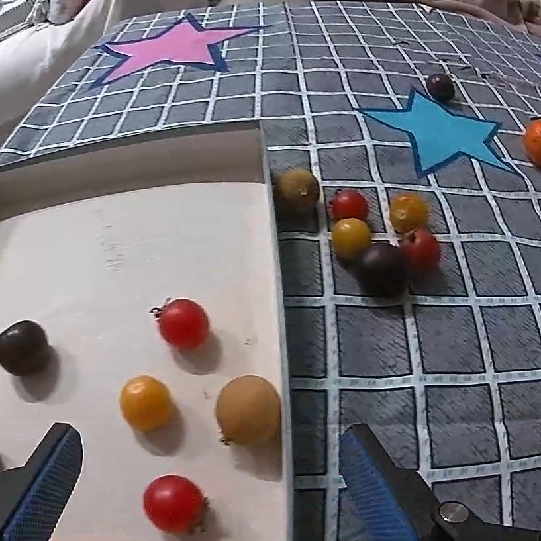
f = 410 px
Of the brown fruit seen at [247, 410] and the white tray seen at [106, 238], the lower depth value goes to the brown fruit.
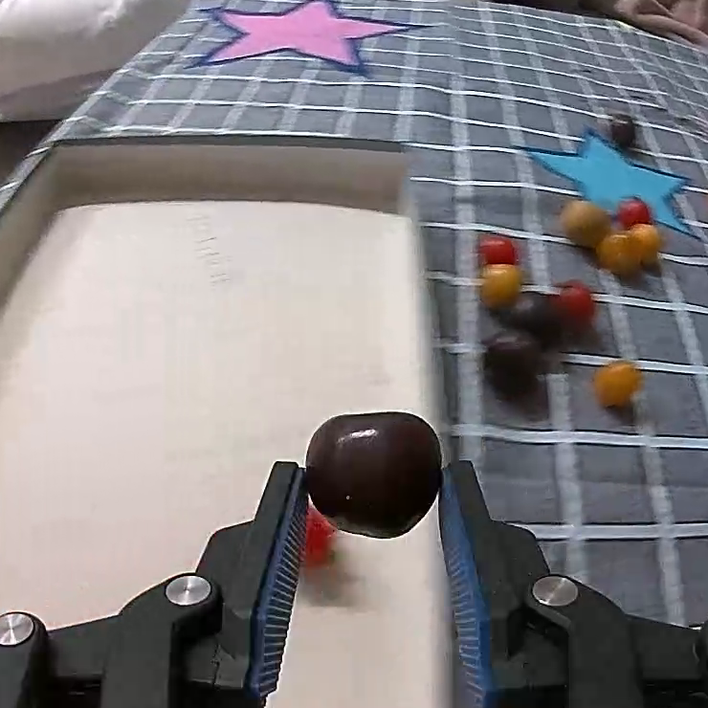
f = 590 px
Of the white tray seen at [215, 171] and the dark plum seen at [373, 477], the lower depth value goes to the dark plum.
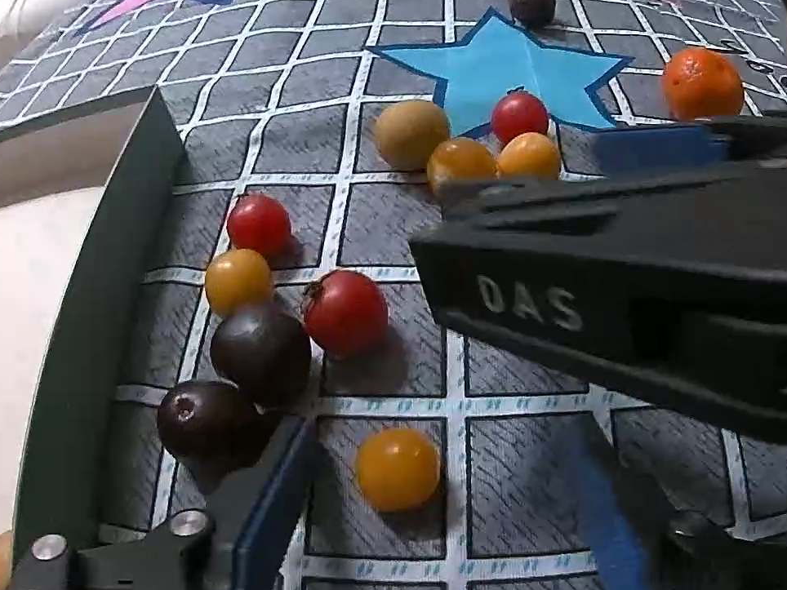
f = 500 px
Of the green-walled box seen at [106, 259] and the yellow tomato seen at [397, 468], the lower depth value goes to the yellow tomato.
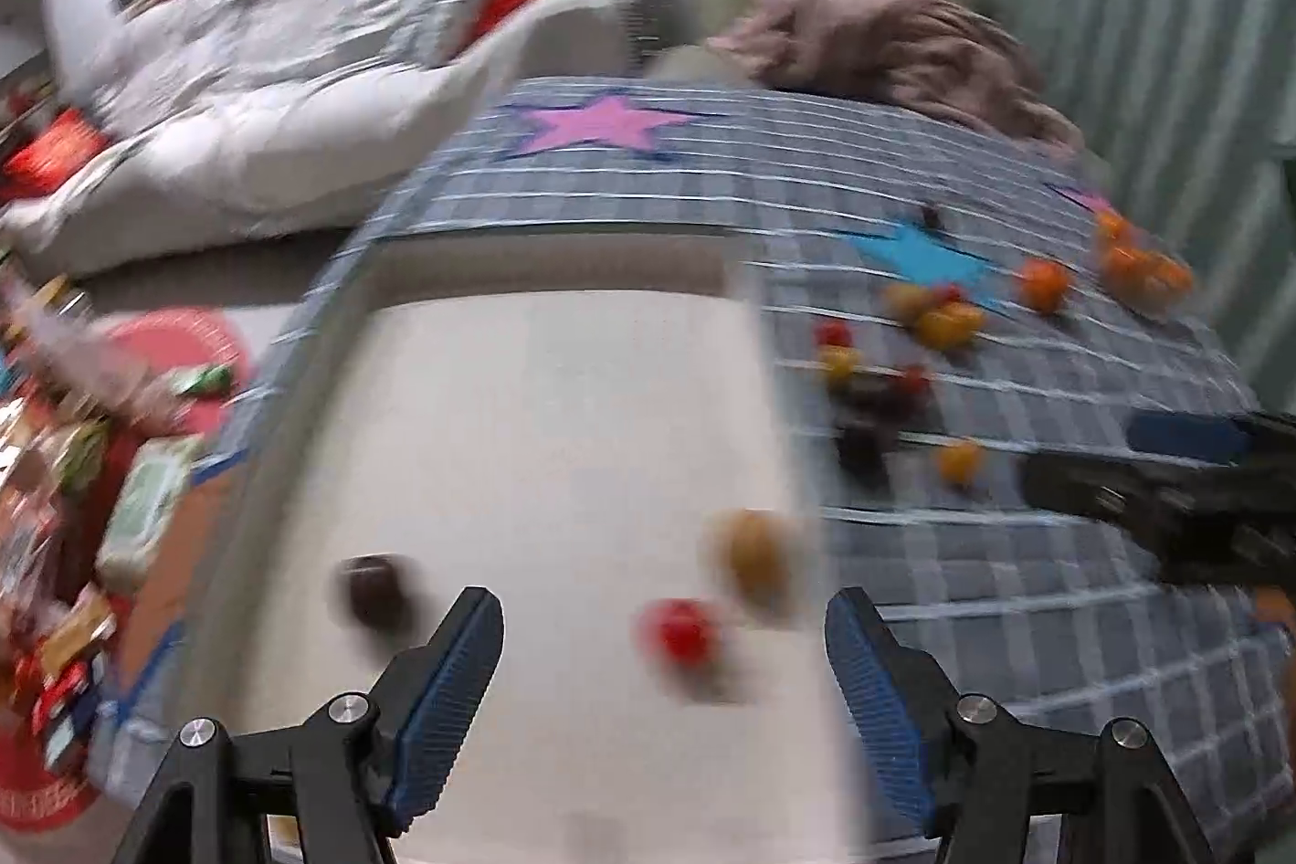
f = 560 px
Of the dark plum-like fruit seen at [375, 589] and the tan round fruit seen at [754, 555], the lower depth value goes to the dark plum-like fruit.
